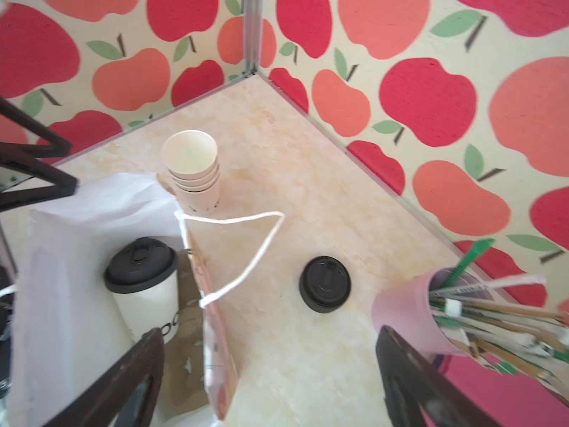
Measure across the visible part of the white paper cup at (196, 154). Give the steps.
Physical size: about 9.0 cm
Edges: (161, 154), (217, 154)
Size in pixels = 217 - 161 = 56 px
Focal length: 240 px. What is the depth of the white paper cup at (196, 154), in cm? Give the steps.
Distance = focal length * physical size / size in pixels = 240 * 9.0 / 56 = 38.6 cm
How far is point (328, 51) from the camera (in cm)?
57.5
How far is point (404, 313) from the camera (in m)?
0.367
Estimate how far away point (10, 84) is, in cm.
44.9
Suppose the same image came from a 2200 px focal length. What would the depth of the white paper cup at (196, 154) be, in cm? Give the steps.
Distance = focal length * physical size / size in pixels = 2200 * 9.0 / 56 = 353.6 cm
